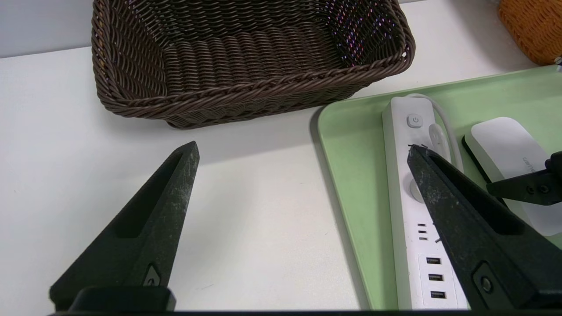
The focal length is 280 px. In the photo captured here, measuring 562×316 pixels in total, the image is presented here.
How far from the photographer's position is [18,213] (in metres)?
0.302

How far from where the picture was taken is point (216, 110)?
0.969 ft

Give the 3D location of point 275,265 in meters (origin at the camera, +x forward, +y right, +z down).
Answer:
(0.283, -0.005, 0.106)

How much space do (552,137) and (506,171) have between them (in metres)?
0.117

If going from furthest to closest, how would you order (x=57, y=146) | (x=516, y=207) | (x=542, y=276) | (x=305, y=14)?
1. (x=305, y=14)
2. (x=57, y=146)
3. (x=516, y=207)
4. (x=542, y=276)

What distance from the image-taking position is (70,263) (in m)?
0.282

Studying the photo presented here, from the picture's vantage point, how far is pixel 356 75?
255 millimetres

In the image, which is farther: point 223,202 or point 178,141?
point 178,141

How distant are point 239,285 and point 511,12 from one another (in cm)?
51.6

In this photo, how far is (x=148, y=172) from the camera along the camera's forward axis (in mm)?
322

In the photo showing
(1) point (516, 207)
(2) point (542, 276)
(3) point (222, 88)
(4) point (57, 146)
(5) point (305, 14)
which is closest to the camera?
(2) point (542, 276)

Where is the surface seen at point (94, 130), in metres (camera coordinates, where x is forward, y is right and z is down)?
(0.344, -0.229, -0.037)

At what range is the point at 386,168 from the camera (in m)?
0.324

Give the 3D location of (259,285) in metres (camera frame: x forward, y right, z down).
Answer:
(0.276, -0.021, 0.122)

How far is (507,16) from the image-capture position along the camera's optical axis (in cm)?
41.0

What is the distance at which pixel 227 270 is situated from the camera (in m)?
0.281

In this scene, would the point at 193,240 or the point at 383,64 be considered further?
the point at 193,240

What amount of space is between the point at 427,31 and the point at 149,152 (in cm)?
42.5

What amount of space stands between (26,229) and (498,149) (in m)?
0.510

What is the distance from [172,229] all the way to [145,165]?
0.869ft

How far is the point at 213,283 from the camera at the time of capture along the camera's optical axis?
0.904ft

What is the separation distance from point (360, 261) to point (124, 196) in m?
0.260

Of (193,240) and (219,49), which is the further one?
(219,49)
